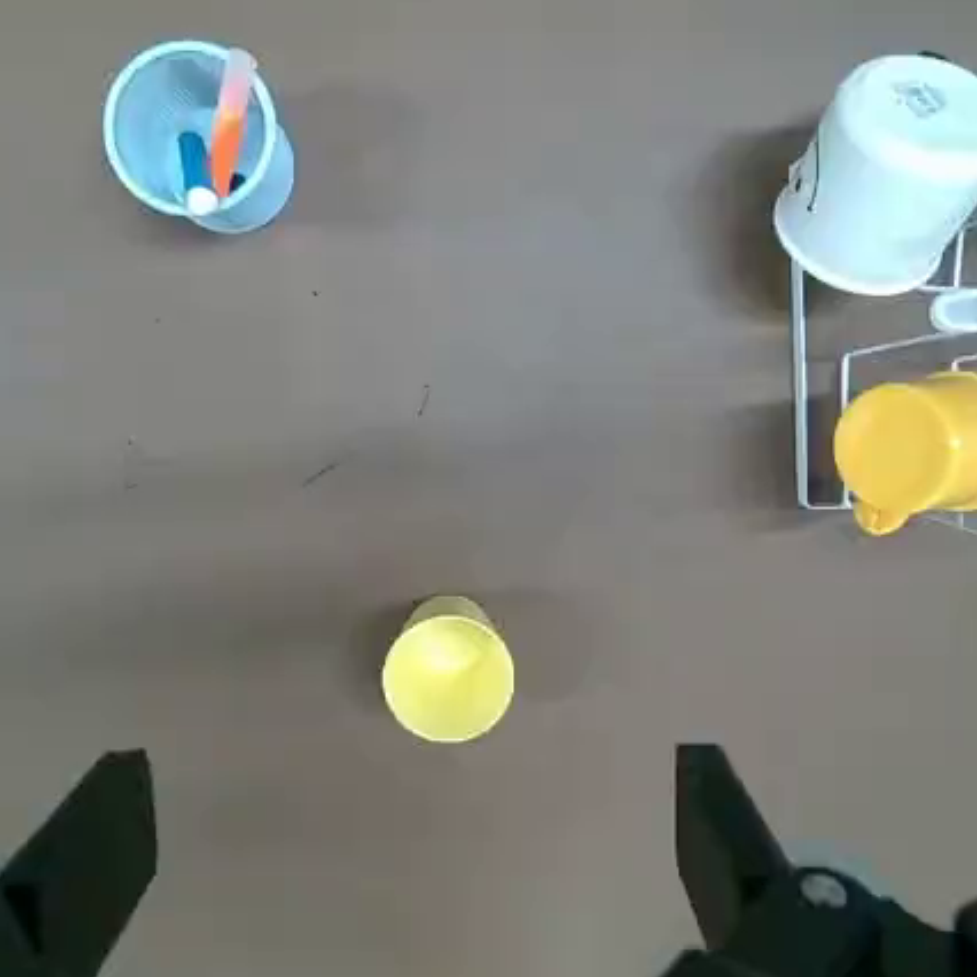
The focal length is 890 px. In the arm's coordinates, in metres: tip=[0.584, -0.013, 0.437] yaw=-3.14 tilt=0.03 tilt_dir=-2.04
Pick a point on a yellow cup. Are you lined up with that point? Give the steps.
Yellow cup: pixel (446, 670)
Spot straight below the gripper: (451, 466)
Gap right in the picture: about -0.003 m
Gap up in the picture: about -0.122 m
Picture right, in the arm's axes = (cos(yaw), sin(yaw)) = (cos(-3.14), sin(-3.14)) = (-1.000, -0.002)
Picture up, in the arm's axes = (-sin(yaw), cos(yaw)) = (0.002, -1.000)
Move = gap right * picture right + gap up * picture up = -0.003 * (-1.000, -0.002) + (-0.122) * (0.002, -1.000) = (0.003, 0.122) m
Target = tip + move = (0.584, -0.013) + (0.003, 0.122) = (0.587, 0.109) m
Length of the move = sqrt(0.003^2 + 0.122^2) = 0.122 m
Lined up (within 0.02 m)? 0.122 >= 0.02, so no
